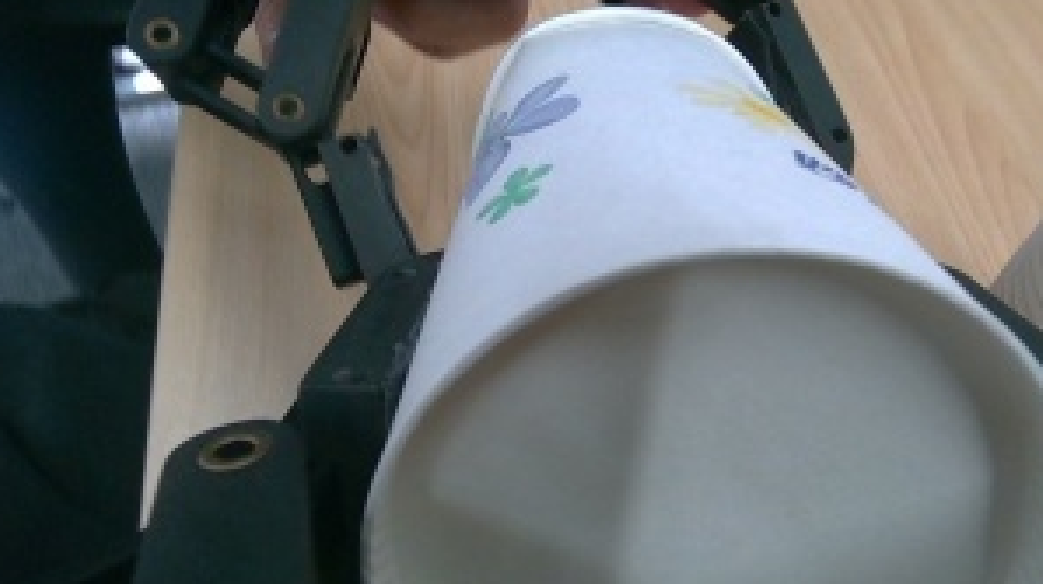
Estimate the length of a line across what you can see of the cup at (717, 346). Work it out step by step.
Physical size ≈ 5.3 cm
Endpoints: (418, 346), (1023, 346)
Size in pixels = 1023 − 418 = 605 px
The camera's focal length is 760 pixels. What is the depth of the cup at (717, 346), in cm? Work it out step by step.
Depth = focal length × physical size / size in pixels = 760 × 5.3 / 605 = 6.7 cm
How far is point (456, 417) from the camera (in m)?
0.068
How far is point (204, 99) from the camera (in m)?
0.129
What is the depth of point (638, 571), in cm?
7.2
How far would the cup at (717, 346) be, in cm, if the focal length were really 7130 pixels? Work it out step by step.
Depth = focal length × physical size / size in pixels = 7130 × 5.3 / 605 = 62.5 cm
